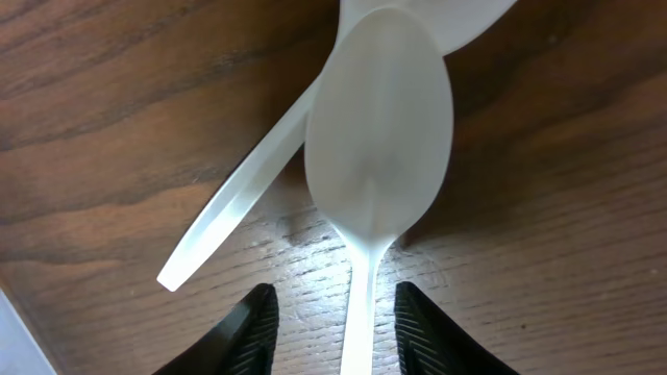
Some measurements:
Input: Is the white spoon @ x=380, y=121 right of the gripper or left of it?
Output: Right.
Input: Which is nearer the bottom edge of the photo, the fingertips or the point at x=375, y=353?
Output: The point at x=375, y=353.
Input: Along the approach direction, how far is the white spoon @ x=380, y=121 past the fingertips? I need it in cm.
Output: 1.4 cm.
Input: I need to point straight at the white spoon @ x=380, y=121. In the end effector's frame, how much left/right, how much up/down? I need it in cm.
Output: 1.3 cm right, 5.0 cm up.
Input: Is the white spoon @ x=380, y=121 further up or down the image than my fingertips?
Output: Up.
